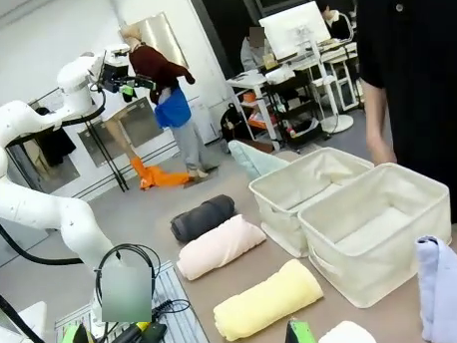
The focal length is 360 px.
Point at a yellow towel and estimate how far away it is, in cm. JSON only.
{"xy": [291, 288], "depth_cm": 69.2}
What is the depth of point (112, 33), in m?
3.808
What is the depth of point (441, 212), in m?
0.591
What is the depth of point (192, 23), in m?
4.128
